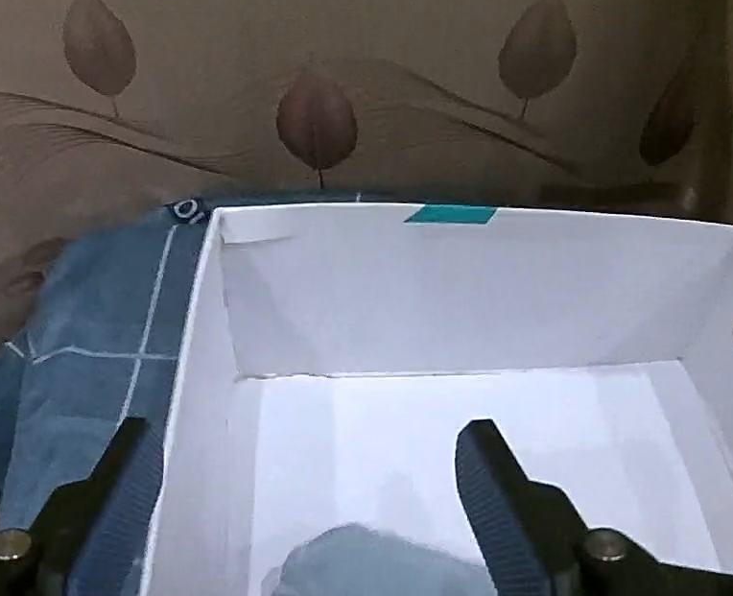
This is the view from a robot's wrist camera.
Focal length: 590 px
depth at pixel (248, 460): 0.29 m
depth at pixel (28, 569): 0.07 m
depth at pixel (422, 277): 0.29 m
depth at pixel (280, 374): 0.33 m
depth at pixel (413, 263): 0.28 m
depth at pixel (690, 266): 0.30 m
